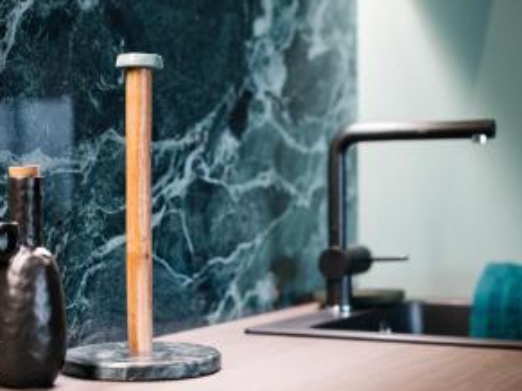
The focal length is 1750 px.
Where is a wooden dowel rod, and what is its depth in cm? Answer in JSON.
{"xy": [137, 212], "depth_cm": 179.1}
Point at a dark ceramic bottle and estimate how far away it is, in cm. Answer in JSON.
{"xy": [24, 293], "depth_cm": 165.6}
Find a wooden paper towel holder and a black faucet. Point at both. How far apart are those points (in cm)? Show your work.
Wooden paper towel holder: pixel (139, 262), depth ≈ 179.7 cm
Black faucet: pixel (343, 140), depth ≈ 226.8 cm
Gap in the image plane ≈ 27.4 cm
Depth gap = 226.8 - 179.7 = 47.1 cm
Straight-line distance = √(gap in the image plane² + depth gap²) = √(27.4² + 47.1²) = 54.5 cm
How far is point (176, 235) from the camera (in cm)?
206.2
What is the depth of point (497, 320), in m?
2.289
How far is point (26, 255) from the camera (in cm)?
167.3
